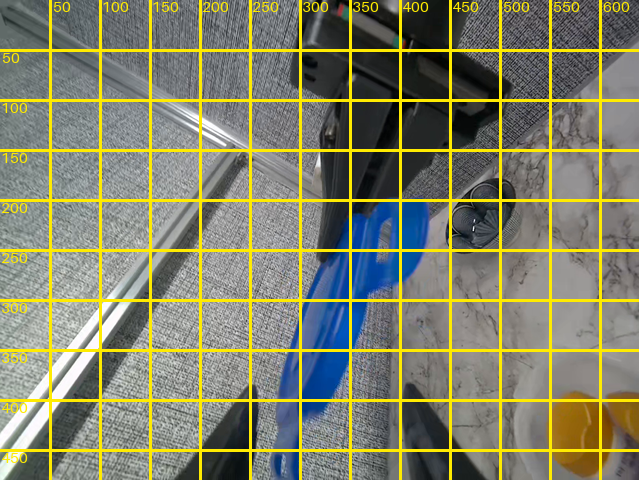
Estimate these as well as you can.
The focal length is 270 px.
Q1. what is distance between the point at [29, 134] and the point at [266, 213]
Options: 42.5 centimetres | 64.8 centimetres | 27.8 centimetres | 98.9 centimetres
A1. 42.5 centimetres

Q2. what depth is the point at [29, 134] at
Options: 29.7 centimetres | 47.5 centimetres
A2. 47.5 centimetres

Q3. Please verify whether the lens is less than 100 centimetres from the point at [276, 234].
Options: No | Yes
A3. Yes

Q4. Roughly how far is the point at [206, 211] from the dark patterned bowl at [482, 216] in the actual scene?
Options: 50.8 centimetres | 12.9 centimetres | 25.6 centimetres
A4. 50.8 centimetres

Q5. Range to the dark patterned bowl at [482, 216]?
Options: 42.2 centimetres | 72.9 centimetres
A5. 42.2 centimetres

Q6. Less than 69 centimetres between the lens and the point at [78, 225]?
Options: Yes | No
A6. Yes

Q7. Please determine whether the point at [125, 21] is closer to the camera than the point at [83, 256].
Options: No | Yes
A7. No

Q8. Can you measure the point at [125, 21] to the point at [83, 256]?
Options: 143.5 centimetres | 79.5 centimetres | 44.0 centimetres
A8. 44.0 centimetres

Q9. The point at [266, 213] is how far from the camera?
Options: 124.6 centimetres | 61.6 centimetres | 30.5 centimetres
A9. 61.6 centimetres

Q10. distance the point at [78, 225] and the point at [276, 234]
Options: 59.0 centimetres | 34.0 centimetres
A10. 34.0 centimetres

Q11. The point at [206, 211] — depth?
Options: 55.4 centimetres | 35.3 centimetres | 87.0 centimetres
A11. 55.4 centimetres

